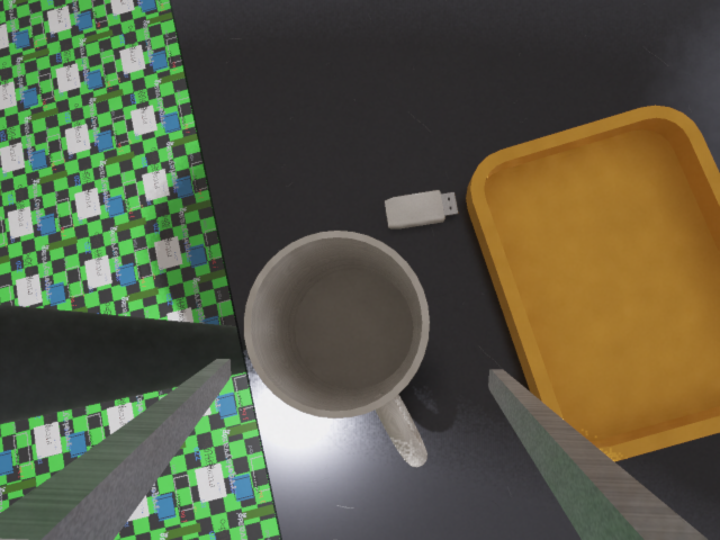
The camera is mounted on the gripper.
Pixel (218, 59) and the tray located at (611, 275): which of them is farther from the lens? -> pixel (218, 59)
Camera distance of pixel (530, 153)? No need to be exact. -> 27 centimetres
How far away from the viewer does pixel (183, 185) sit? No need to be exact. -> 108 centimetres
